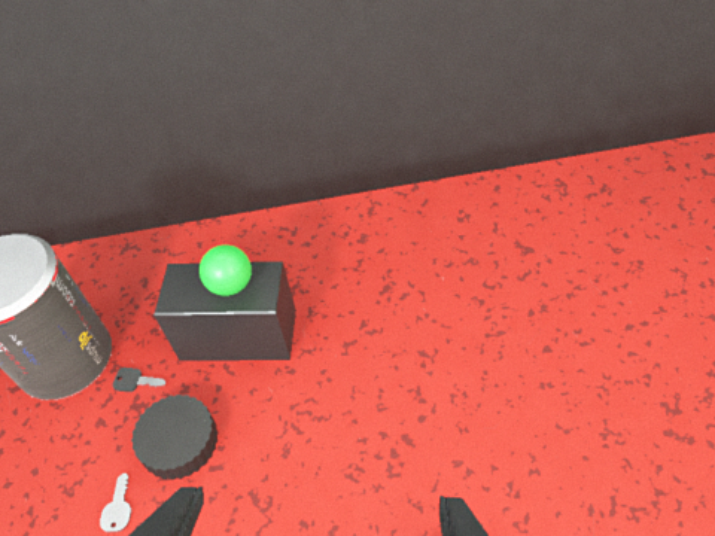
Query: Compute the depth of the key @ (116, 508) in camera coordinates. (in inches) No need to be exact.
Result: around 17 in
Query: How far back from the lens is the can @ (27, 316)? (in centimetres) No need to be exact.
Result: around 43 cm
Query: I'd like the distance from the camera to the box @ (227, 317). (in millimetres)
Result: around 464 mm
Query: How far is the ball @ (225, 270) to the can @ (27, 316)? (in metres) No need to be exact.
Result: around 0.13 m
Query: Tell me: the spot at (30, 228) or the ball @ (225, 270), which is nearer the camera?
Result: the ball @ (225, 270)
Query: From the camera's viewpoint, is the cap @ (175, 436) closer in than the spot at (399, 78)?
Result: yes
